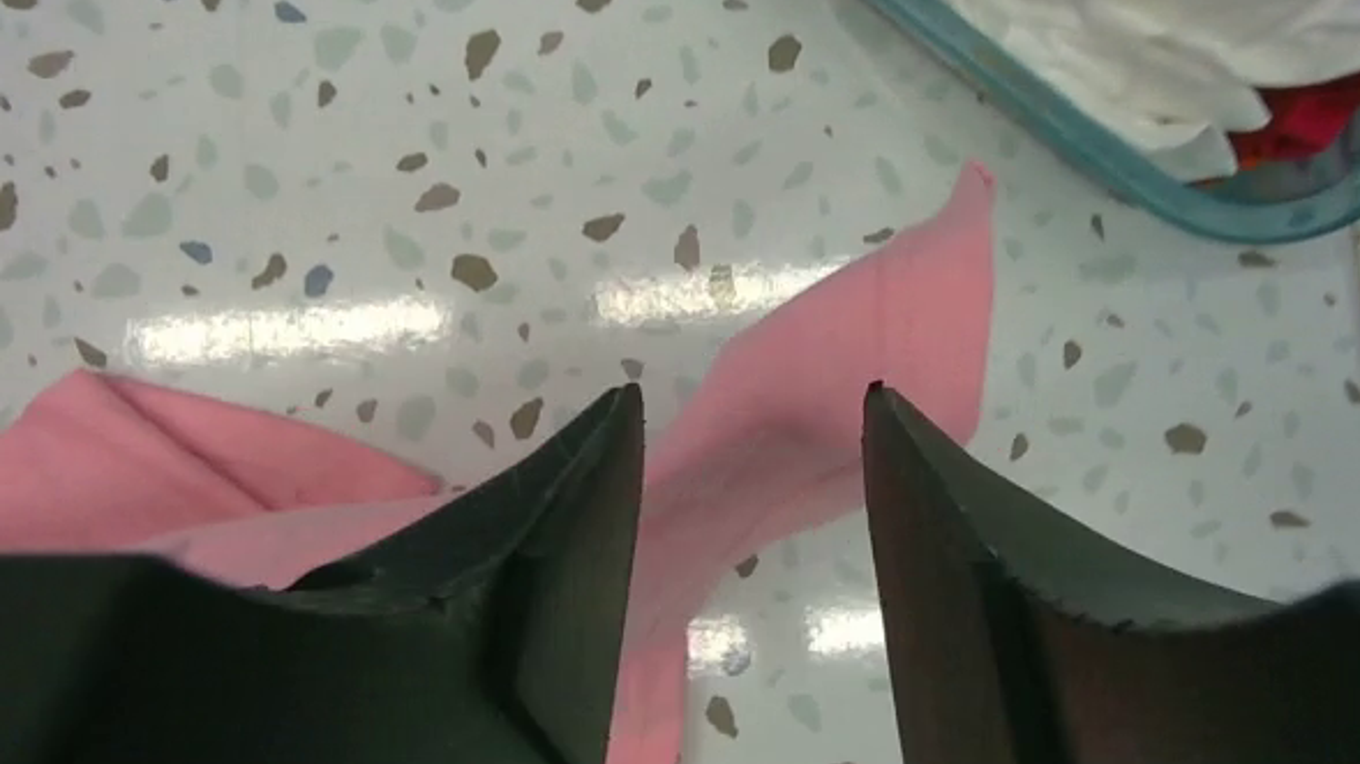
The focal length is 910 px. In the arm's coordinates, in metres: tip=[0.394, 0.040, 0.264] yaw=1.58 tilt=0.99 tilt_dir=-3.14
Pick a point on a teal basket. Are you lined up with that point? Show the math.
Teal basket: pixel (1280, 201)
Going straight down, the gripper lands at: (746, 399)
Error right in the picture ≈ 0.200 m
Error up in the picture ≈ 0.074 m
Picture right, in the arm's axes = (cos(yaw), sin(yaw)) = (cos(1.58), sin(1.58)) = (-0.009, 1.000)
Picture up, in the arm's axes = (-sin(yaw), cos(yaw)) = (-1.000, -0.009)
Move = error right * picture right + error up * picture up = 0.200 * (-0.009, 1.000) + 0.074 * (-1.000, -0.009) = (-0.076, 0.199) m
Target = tip + move = (0.394, 0.040) + (-0.076, 0.199) = (0.318, 0.239) m
Distance to move = sqrt((-0.076)^2 + 0.199^2) = 0.213 m
Lined up (within 0.02 m)? 0.213 >= 0.02, so no
